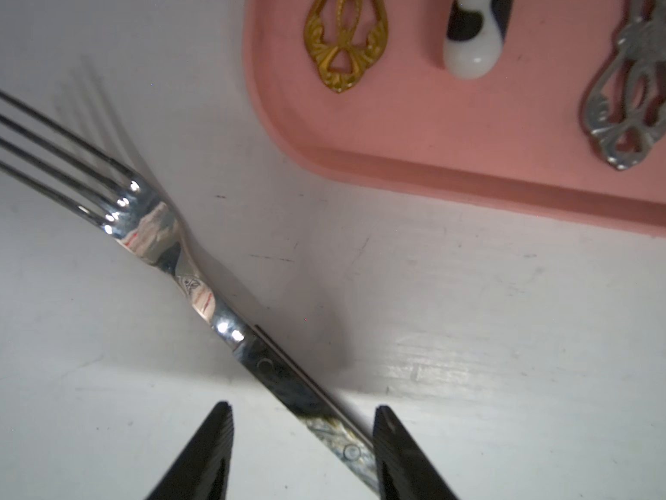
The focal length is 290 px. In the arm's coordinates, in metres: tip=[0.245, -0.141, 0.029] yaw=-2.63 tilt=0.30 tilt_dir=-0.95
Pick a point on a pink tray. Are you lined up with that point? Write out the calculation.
Pink tray: at (487, 140)
Going straight down, the gripper lands at: (307, 381)
Gap right in the image ≈ 0.060 m
Gap up in the image ≈ 0.082 m
Image right, in the arm's axes = (cos(yaw), sin(yaw)) = (cos(-2.63), sin(-2.63)) = (-0.872, -0.490)
Image up, in the arm's axes = (-sin(yaw), cos(yaw)) = (0.490, -0.872)
Move = gap right × image right + gap up × image up = 0.060 × (-0.872, -0.490) + 0.082 × (0.490, -0.872) = (-0.012, -0.101) m
New position = tip + move = (0.245, -0.141) + (-0.012, -0.101) = (0.233, -0.242) m
Distance to move = √((-0.012)² + (-0.101)²) = 0.102 m
Lined up (within 0.02 m)? 0.102 ≥ 0.02, so no
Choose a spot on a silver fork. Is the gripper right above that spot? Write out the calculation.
Silver fork: at (127, 210)
Going straight down, the gripper lands at: (307, 381)
Gap right in the image ≈ -0.066 m
Gap up in the image ≈ 0.061 m
Image right, in the arm's axes = (cos(yaw), sin(yaw)) = (cos(-2.63), sin(-2.63)) = (-0.872, -0.490)
Image up, in the arm's axes = (-sin(yaw), cos(yaw)) = (0.490, -0.872)
Move = gap right × image right + gap up × image up = -0.066 × (-0.872, -0.490) + 0.061 × (0.490, -0.872) = (0.087, -0.021) m
New position = tip + move = (0.245, -0.141) + (0.087, -0.021) = (0.332, -0.162) m
Distance to move = √(0.087² + (-0.021)²) = 0.089 m
Lined up (within 0.02 m)? 0.089 ≥ 0.02, so no
